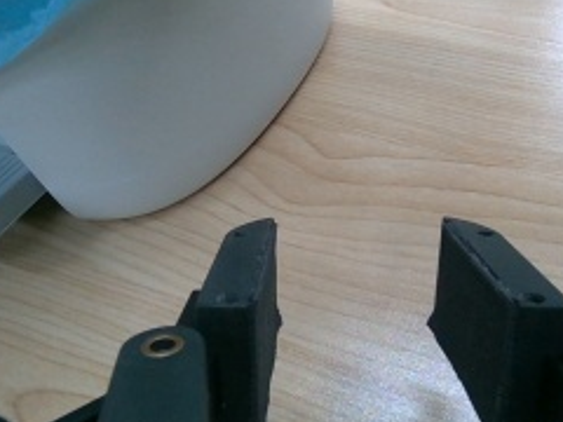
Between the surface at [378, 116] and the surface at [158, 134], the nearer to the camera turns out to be the surface at [158, 134].
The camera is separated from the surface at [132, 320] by 161 millimeters.
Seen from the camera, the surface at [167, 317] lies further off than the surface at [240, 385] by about 84 millimeters.
